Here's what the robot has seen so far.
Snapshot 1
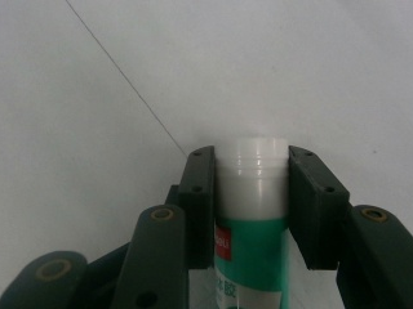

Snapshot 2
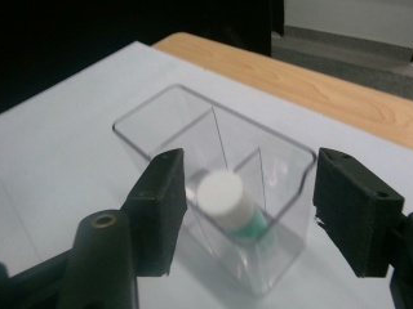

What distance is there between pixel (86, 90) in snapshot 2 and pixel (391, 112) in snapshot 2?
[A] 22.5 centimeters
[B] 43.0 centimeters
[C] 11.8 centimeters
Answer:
B
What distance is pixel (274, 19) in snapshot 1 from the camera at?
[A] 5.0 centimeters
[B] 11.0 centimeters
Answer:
B
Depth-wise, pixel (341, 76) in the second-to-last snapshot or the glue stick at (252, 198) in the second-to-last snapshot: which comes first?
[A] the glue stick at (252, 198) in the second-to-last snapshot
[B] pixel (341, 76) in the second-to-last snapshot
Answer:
A
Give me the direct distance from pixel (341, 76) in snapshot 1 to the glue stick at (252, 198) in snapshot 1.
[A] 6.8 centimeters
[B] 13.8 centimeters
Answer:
A
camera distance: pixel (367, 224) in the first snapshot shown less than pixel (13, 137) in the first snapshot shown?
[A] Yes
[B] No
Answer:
A
